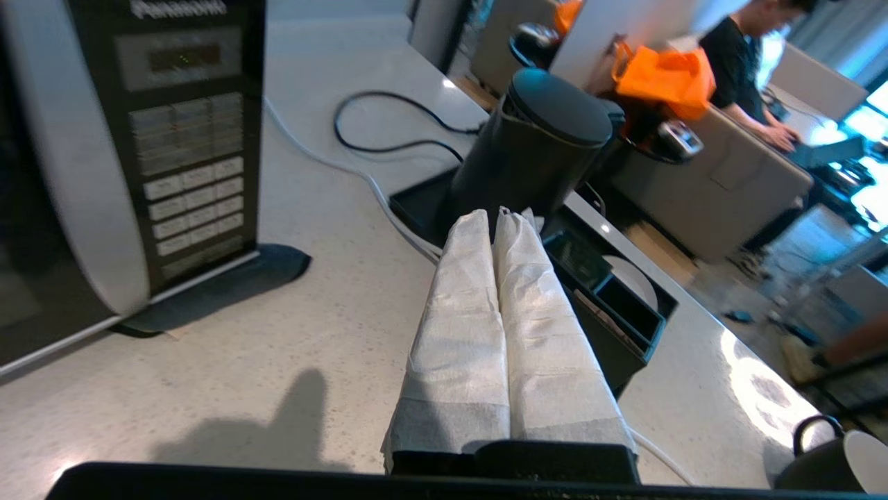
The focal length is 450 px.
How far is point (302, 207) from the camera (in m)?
0.54
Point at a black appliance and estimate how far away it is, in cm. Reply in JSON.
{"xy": [534, 146], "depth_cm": 43.2}
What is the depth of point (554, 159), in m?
0.44
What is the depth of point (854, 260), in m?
1.85
